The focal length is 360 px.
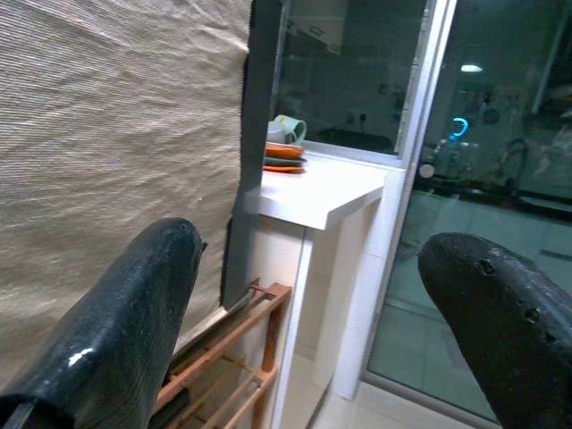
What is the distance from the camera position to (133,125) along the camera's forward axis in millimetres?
290

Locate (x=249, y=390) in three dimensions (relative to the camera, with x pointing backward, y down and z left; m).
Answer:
(-0.688, 0.340, 0.067)

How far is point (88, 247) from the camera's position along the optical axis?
0.918ft

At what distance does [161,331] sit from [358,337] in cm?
116.1

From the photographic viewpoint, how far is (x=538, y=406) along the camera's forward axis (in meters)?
0.06

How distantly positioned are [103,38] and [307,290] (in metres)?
0.54

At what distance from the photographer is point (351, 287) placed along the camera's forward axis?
1.09 m

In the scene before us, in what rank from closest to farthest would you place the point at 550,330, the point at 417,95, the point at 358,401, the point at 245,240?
the point at 550,330
the point at 245,240
the point at 417,95
the point at 358,401

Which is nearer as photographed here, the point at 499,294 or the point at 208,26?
the point at 499,294

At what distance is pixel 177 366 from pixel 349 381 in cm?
89.3

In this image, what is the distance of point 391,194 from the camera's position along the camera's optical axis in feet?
3.45

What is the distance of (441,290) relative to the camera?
3.56 inches

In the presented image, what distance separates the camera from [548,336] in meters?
0.06

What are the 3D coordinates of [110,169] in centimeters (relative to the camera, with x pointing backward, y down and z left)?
(-28.1, -3.3, 13.6)

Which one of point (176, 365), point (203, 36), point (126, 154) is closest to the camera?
point (126, 154)

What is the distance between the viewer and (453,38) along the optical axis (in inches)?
40.72

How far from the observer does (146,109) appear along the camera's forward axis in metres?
0.30

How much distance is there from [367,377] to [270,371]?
74.1cm

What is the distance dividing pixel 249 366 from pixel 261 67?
522mm

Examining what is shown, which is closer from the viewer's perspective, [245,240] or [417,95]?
[245,240]

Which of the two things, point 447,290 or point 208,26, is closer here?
point 447,290

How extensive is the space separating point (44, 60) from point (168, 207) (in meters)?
0.16

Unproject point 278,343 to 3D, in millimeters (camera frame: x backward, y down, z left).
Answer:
(-699, 255, 12)
